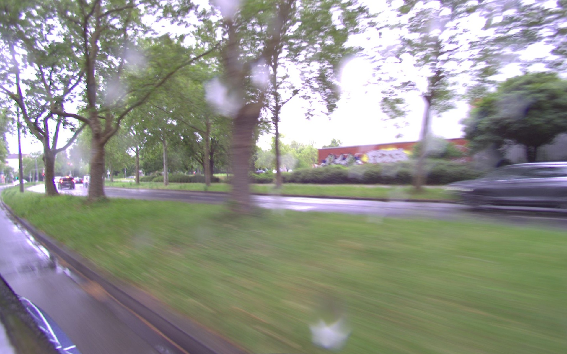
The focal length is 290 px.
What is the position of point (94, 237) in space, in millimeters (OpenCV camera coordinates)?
(-4803, 1544, 7666)

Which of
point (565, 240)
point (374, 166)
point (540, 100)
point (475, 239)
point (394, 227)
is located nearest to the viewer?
point (565, 240)

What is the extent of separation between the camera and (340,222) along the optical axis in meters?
7.55

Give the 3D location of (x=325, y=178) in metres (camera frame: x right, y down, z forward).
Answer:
(4.54, 0.26, 28.69)

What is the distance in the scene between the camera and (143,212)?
45.6 feet

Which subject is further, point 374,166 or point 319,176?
point 374,166

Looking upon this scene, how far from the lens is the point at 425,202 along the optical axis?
14.7 metres

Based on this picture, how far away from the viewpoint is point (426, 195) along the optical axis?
1623 cm

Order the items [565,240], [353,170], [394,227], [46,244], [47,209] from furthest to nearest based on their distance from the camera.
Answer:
[353,170] → [47,209] → [46,244] → [394,227] → [565,240]

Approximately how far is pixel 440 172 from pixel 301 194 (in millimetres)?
10373

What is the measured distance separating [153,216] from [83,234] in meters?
3.38

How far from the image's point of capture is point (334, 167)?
34669 millimetres

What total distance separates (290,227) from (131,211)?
9657mm

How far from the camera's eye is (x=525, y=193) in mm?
9529

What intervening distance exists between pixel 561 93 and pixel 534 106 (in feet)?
5.61

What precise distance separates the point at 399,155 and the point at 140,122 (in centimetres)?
2555

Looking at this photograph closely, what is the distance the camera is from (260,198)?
2190 centimetres

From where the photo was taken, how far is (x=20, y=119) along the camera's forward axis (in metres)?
23.8

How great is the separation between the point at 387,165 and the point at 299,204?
17086 mm

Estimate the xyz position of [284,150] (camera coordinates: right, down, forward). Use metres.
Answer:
(1.14, -5.43, 62.89)

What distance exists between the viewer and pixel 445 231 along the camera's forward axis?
6.49 meters

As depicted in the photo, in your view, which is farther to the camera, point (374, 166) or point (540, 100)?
point (374, 166)
